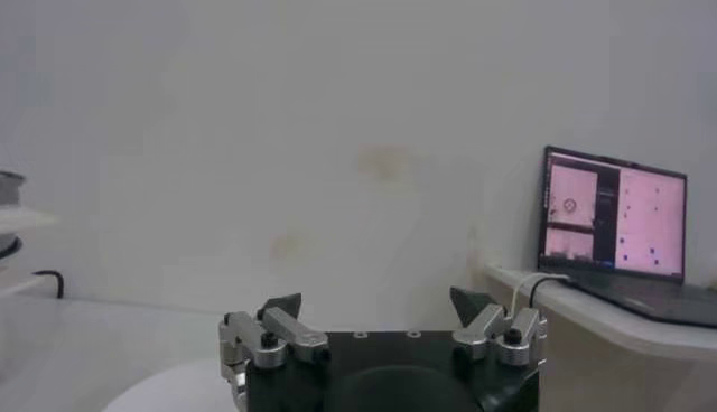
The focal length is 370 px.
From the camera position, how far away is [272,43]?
2.143 ft

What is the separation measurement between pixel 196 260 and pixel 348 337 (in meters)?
0.570

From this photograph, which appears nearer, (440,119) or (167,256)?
(167,256)

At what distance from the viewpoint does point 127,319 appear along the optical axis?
0.583 meters

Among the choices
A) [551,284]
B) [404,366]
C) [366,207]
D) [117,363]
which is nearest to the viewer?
[404,366]

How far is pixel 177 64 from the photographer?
2.074ft

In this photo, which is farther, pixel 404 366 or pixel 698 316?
pixel 698 316

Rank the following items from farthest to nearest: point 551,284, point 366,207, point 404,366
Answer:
point 366,207 → point 551,284 → point 404,366

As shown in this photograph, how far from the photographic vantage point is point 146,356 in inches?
19.20

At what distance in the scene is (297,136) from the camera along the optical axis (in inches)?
26.40

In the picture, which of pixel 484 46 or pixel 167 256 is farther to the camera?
pixel 484 46

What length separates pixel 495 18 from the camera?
2.365 feet

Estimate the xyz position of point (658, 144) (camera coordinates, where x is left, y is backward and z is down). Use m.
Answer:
(-0.650, -0.800, -0.148)

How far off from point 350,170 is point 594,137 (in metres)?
0.526

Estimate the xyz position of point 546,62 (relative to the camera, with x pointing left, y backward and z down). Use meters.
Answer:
(-0.375, -0.744, -0.306)

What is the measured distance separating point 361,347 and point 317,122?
56.9cm

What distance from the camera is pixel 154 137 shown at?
633 mm

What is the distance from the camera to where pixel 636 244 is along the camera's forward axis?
773mm

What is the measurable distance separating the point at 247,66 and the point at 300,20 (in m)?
0.127

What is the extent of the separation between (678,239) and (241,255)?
92.4 cm

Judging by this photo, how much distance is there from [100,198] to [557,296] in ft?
2.470

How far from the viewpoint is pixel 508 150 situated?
740mm

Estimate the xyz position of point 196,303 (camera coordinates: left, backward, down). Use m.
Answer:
(0.297, -0.661, 0.164)
